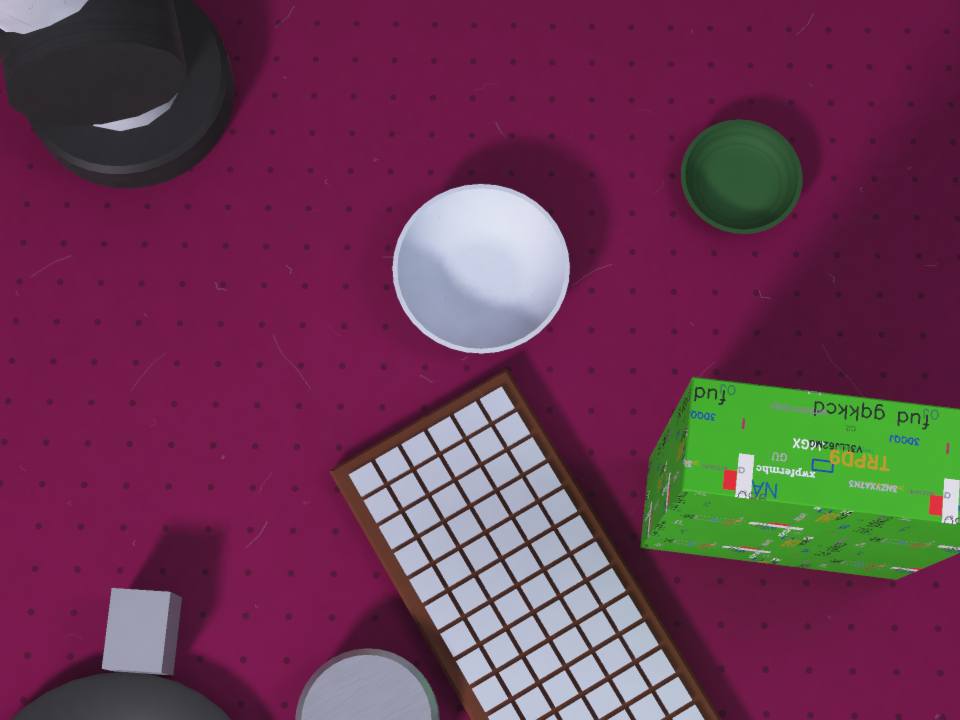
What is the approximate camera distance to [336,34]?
1.06m

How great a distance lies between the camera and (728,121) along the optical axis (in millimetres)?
1026

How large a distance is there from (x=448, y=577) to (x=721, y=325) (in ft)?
0.79

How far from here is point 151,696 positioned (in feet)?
3.09

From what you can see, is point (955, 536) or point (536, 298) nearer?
point (955, 536)

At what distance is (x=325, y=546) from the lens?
3.206ft

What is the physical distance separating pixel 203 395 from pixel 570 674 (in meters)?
0.29

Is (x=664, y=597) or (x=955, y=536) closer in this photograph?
(x=955, y=536)

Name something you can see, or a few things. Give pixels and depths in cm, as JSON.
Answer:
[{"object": "bowl", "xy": [481, 268], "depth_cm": 101.6}, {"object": "box", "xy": [805, 480], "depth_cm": 75.8}]

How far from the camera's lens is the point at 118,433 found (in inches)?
39.22

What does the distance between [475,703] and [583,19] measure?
46.3 centimetres

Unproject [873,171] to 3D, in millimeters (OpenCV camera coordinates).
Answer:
(262, -125, 1035)

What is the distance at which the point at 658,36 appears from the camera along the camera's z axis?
1.06 metres

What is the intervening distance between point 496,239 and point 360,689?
30.3cm

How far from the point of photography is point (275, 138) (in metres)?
1.04

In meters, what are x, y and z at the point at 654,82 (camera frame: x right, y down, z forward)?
(0.118, -0.188, 1.052)

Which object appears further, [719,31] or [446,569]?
[719,31]

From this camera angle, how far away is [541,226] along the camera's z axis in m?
1.00
